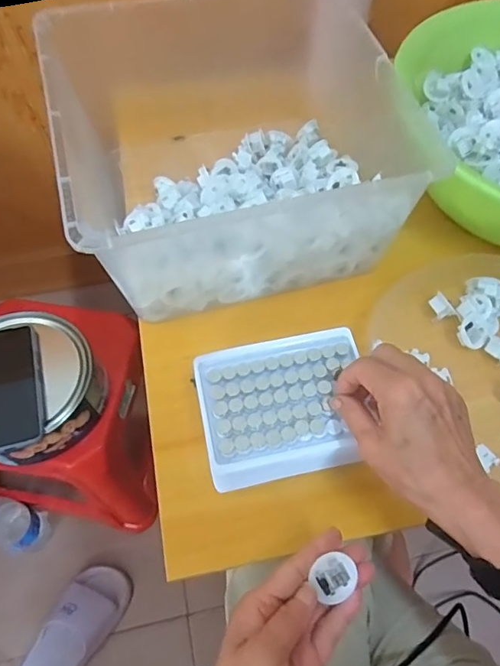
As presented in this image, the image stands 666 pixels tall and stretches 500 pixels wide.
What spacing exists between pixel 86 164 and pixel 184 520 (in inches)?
14.31

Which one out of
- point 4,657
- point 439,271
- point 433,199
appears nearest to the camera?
point 439,271

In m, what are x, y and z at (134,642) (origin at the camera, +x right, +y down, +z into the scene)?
(-0.186, 0.498, 0.784)

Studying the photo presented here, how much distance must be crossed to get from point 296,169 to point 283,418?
0.956 feet

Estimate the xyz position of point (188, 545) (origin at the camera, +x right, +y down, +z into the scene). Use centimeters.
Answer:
(-4.8, 16.7, 38.6)

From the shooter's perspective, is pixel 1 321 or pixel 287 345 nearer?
pixel 287 345

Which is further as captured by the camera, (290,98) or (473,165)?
(290,98)

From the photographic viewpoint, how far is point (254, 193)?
0.522m

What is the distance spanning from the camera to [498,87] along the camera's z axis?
540 millimetres

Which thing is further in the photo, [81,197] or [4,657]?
[4,657]

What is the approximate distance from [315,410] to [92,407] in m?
0.379

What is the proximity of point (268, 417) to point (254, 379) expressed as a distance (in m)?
0.033

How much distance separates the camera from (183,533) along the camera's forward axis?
1.278 feet

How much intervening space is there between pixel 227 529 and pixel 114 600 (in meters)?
0.515

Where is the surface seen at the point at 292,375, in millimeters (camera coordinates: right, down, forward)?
(33, 33, 387)

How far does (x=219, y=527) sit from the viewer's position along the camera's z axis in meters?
0.394

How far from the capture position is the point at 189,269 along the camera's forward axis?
0.442m

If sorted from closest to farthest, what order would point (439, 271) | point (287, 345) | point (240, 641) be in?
point (240, 641) → point (287, 345) → point (439, 271)

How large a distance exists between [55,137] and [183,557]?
344mm

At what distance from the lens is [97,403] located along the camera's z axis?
0.666 meters

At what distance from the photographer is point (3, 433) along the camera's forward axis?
0.615 metres

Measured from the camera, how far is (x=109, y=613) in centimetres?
77.2

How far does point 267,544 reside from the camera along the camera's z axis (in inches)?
15.36
